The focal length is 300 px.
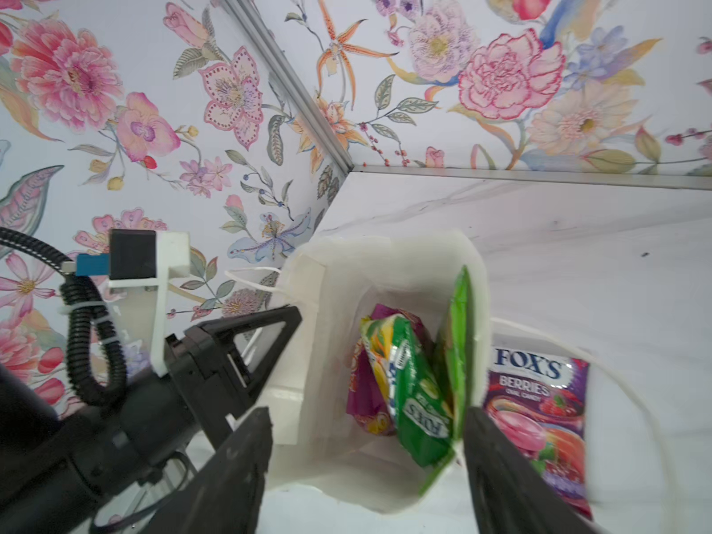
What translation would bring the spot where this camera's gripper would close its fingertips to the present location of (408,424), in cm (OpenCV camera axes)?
(3.7, 6.3, 12.8)

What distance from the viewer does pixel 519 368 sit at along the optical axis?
37.1cm

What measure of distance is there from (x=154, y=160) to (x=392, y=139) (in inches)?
18.90

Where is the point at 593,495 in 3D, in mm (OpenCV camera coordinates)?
(250, 224, 317)

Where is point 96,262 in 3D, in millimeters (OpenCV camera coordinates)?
(-164, -3, 194)

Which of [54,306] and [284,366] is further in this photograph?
[54,306]

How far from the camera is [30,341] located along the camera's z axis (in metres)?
0.477

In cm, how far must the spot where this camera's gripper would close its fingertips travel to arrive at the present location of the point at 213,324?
17.8

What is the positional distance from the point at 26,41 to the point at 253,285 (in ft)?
1.632

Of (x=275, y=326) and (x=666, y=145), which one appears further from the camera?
(x=666, y=145)

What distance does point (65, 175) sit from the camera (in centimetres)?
46.0

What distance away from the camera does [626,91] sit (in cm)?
38.4

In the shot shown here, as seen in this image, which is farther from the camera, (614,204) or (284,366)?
(614,204)

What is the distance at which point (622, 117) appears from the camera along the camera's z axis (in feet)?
1.347

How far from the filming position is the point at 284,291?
27.4 centimetres

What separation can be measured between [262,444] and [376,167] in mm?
767

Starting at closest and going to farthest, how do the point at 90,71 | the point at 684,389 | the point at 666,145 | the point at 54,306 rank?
the point at 684,389 → the point at 666,145 → the point at 90,71 → the point at 54,306

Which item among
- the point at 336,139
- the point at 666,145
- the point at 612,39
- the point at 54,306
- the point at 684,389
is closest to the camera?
the point at 684,389

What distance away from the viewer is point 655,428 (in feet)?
1.028

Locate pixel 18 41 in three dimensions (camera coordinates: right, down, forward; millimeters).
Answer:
(-448, -281, 395)

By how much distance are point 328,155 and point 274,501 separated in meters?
0.715

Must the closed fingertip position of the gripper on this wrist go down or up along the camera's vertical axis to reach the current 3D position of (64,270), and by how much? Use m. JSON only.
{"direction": "up", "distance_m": 0.044}

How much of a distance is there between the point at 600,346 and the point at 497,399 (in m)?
0.144

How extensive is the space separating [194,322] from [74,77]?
1.435 feet

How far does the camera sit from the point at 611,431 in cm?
33.0

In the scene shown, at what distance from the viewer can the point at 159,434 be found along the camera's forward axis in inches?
7.68

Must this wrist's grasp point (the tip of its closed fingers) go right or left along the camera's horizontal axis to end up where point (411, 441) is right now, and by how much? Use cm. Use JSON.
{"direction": "right", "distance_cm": 4.0}
